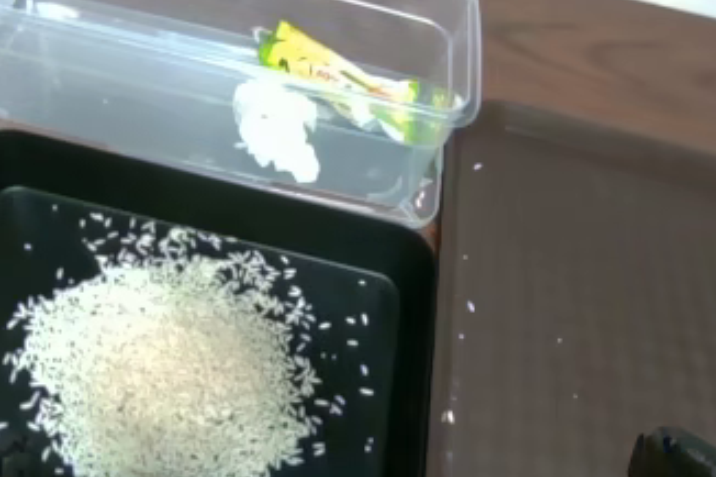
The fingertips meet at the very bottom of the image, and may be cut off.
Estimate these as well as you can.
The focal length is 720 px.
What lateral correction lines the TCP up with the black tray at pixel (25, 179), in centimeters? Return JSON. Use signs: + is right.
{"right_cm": -18.2}
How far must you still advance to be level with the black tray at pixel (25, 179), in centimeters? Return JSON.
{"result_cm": 31.5}
